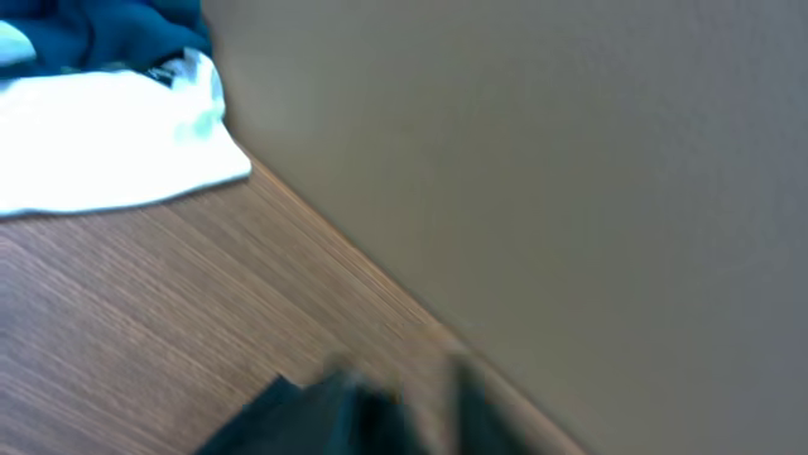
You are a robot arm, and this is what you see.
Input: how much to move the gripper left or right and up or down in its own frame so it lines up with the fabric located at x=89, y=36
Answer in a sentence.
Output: It's 0.186 metres left and 0.069 metres up in the gripper's frame.
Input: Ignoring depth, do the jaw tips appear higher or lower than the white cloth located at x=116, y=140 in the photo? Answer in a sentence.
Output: The jaw tips are lower in the photo.
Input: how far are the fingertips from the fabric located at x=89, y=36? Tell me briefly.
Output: roughly 0.276 metres
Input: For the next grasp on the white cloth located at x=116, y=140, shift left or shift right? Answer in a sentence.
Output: I'm going with left.
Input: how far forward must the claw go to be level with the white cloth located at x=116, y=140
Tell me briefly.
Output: Roughly 0.173 metres ahead of the tips.
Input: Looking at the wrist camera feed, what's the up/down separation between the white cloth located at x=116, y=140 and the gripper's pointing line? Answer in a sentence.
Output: Moving 0.012 metres up aligns it.
